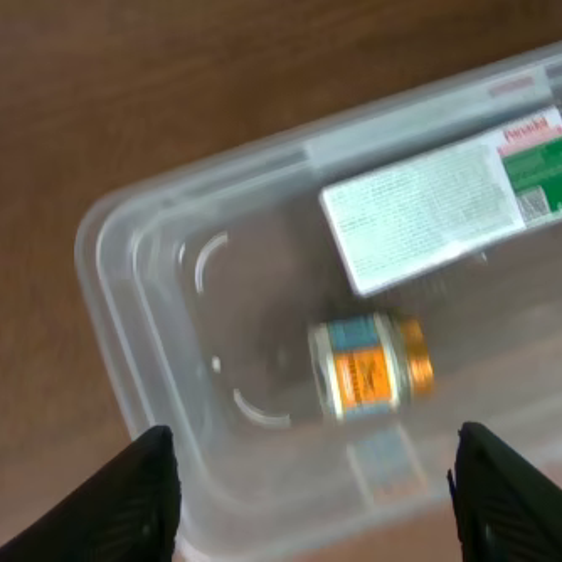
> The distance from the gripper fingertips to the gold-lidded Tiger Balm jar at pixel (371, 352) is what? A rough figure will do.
15 cm
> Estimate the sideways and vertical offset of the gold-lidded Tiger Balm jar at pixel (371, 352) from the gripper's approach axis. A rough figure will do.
right 2 cm, down 7 cm
